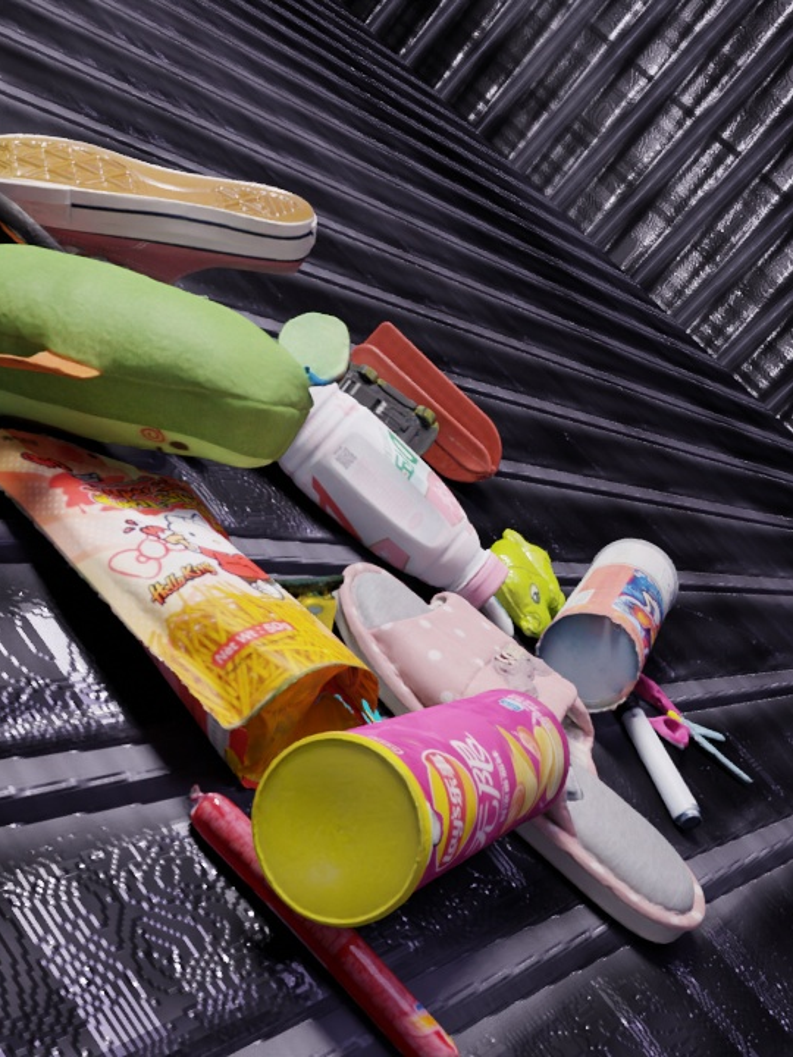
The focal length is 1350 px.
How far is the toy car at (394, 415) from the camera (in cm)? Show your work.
Opposite edges: (348, 368), (434, 441)
Physical size across the line of sight ≈ 8.4 cm
Size in pixels = √((434 − 348)² + (441 − 368)²) = 113 px
Distance from the camera = focal length × physical size ÷ size in pixels = 1350 × 8.4 ÷ 113 = 100.4 cm
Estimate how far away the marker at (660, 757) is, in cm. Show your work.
Opposite edges: (625, 704), (694, 828)
Physical size across the line of sight ≈ 9.4 cm
Size in pixels = √((694 − 625)² + (828 − 704)²) = 142 px
Distance from the camera = focal length × physical size ÷ size in pixels = 1350 × 9.4 ÷ 142 = 89.4 cm
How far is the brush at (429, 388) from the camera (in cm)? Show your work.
Opposite edges: (361, 342), (494, 475)
Physical size across the line of sight ≈ 14.7 cm
Size in pixels = √((494 − 361)² + (475 − 342)²) = 188 px
Distance from the camera = focal length × physical size ÷ size in pixels = 1350 × 14.7 ÷ 188 = 105.6 cm
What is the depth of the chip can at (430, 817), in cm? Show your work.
Opposite edges: (269, 885), (545, 704)
Physical size across the line of sight ≈ 14.5 cm
Size in pixels = √((545 − 269)² + (885 − 704)²) = 330 px
Distance from the camera = focal length × physical size ÷ size in pixels = 1350 × 14.5 ÷ 330 = 59.3 cm
